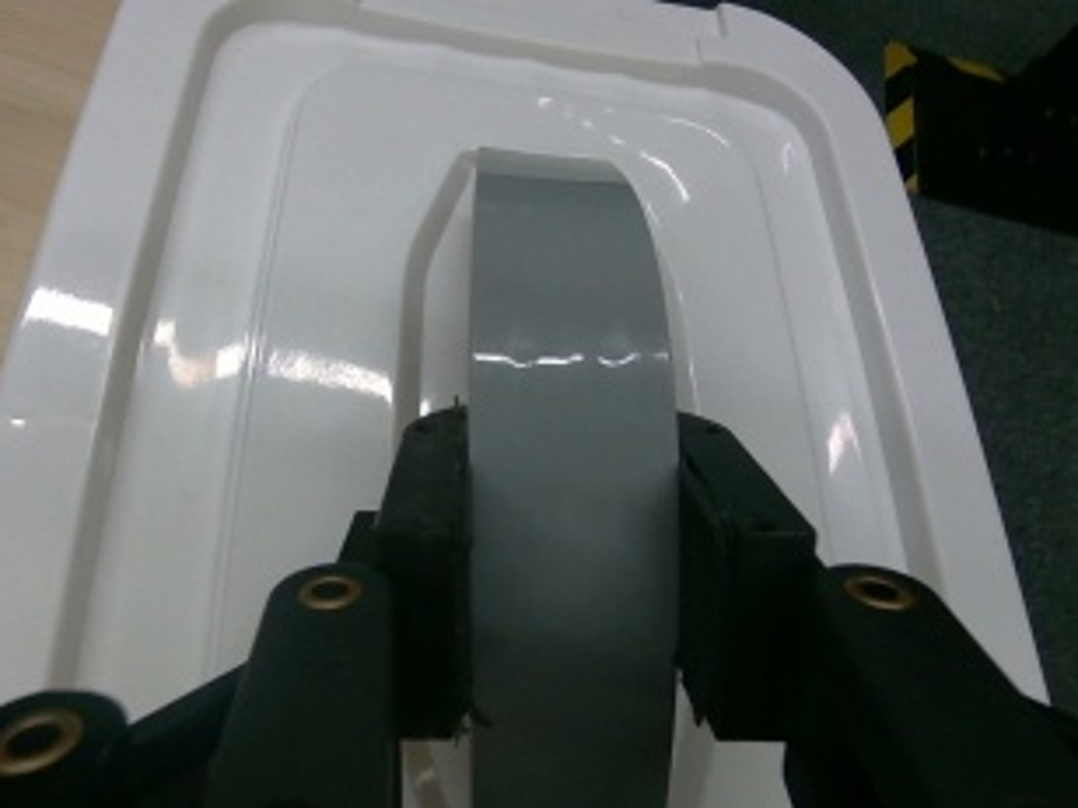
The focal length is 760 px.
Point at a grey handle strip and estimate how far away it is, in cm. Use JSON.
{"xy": [575, 449], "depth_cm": 9.1}
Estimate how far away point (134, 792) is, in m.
0.061
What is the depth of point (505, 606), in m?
0.087
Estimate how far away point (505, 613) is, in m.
0.087
